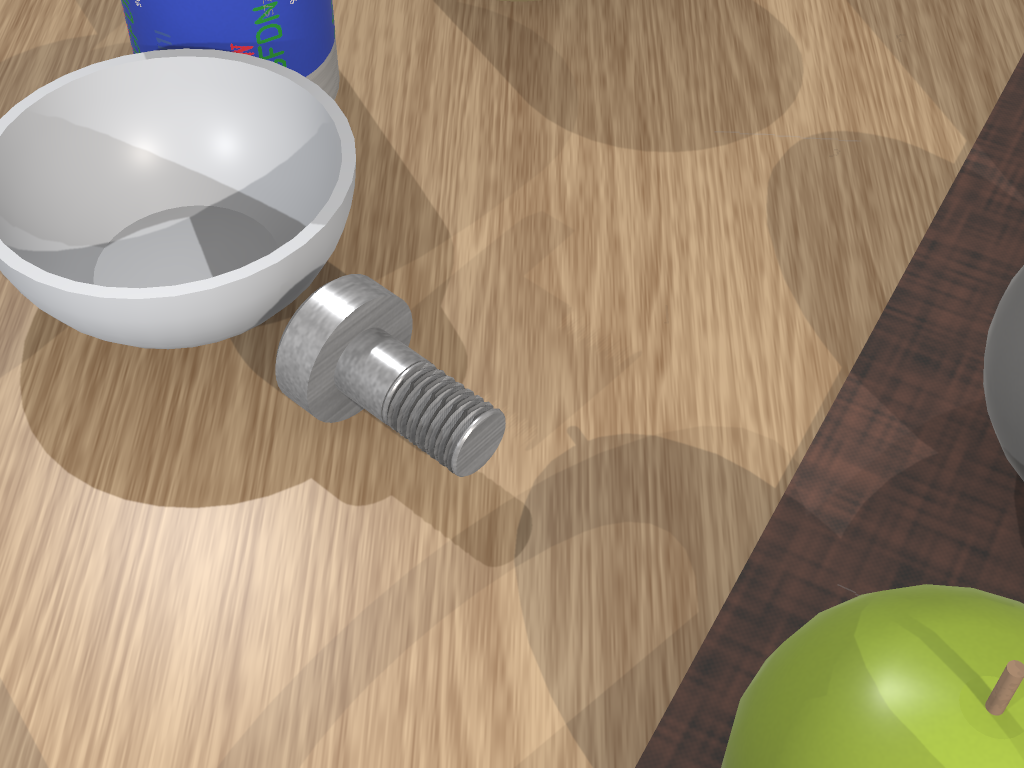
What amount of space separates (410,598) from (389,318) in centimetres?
5.9

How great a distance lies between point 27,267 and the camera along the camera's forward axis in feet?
0.902

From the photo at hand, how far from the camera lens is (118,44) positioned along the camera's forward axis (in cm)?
38.3

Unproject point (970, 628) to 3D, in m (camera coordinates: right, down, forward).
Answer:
(0.064, 0.034, 0.195)

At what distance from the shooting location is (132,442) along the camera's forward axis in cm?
29.1

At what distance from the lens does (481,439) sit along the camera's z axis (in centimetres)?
27.1

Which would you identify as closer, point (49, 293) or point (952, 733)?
point (952, 733)

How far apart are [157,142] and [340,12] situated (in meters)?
0.087

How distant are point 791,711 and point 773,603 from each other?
7.1 cm

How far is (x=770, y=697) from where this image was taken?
201 millimetres

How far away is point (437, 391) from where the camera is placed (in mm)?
272

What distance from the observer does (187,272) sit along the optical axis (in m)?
0.319

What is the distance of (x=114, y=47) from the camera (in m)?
0.382

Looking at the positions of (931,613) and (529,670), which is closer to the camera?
(931,613)

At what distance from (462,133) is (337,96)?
37 millimetres

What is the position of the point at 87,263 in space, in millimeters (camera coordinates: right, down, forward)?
(-98, -28, 319)

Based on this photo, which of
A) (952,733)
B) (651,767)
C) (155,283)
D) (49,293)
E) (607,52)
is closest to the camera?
(952,733)

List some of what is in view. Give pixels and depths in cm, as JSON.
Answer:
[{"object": "bolt", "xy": [381, 374], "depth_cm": 27.5}]
